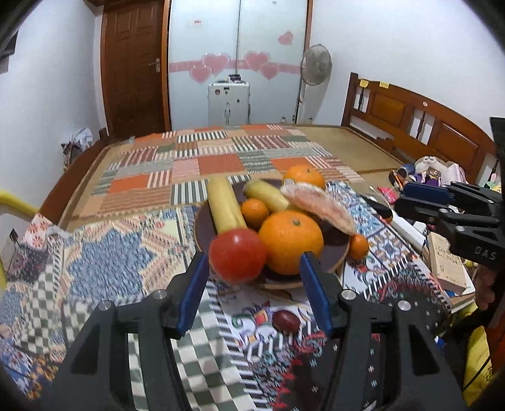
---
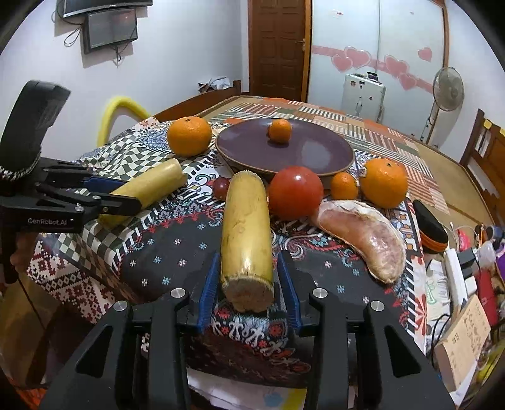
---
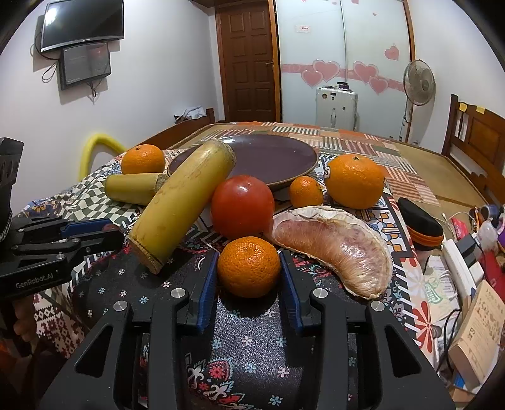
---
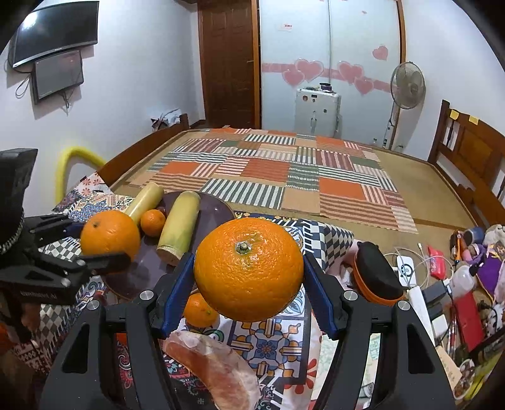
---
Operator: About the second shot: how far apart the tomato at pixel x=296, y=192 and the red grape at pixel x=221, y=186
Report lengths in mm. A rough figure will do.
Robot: 80 millimeters or so.
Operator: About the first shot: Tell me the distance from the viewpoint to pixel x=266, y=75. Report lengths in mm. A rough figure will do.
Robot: Roughly 1793 millimeters from the viewpoint.
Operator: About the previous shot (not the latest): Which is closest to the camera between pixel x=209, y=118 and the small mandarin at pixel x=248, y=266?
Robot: The small mandarin at pixel x=248, y=266.
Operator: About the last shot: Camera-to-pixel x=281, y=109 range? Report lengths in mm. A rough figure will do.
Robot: 1821 millimeters, roughly.
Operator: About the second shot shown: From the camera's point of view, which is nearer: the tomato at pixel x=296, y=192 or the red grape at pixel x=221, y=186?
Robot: The tomato sits closer.
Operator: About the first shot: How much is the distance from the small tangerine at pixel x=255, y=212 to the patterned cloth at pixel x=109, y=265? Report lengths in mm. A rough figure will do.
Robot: About 204 millimeters apart.
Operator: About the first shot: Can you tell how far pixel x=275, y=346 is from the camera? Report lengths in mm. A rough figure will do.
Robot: Looks like 144 millimeters.
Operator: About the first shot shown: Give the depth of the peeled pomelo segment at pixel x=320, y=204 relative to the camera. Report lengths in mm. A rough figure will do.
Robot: It's roughly 220 millimeters from the lens.
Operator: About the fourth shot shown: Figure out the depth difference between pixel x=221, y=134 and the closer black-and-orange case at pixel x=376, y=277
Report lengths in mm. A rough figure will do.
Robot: 907 millimeters farther.
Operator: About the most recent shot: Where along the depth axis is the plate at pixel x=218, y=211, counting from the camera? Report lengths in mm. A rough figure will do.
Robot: 269 millimeters, roughly.
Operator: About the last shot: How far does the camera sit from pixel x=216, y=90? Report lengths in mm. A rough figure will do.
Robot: The depth is 2367 millimeters.
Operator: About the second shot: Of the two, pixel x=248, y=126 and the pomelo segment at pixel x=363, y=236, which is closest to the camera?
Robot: The closer one is the pomelo segment at pixel x=363, y=236.
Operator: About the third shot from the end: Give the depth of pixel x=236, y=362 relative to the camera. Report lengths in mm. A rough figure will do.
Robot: 128 millimeters from the camera.
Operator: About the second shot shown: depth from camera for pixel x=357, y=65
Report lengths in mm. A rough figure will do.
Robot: 1306 millimeters from the camera.
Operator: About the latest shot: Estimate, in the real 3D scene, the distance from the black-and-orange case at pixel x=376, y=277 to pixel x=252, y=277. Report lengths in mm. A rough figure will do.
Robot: They're about 298 millimeters apart.
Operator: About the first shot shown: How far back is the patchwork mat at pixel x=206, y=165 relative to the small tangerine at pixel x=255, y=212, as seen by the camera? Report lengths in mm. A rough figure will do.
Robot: 566 millimeters more distance.
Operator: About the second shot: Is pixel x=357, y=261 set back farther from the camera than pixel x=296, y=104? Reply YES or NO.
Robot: NO
